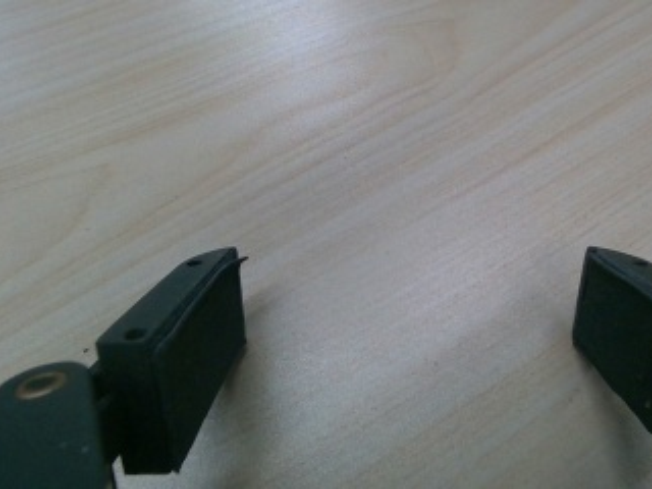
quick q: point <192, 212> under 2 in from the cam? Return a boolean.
False

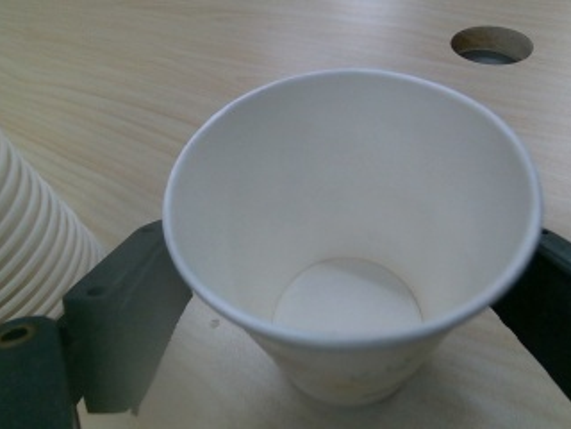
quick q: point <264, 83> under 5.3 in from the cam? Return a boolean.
False

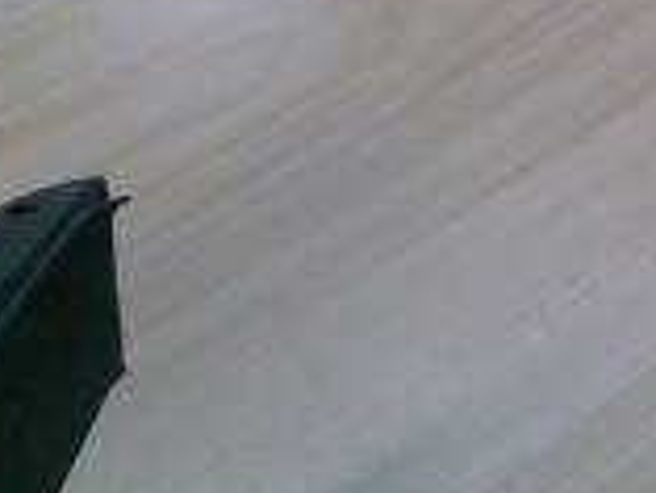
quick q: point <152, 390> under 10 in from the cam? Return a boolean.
True

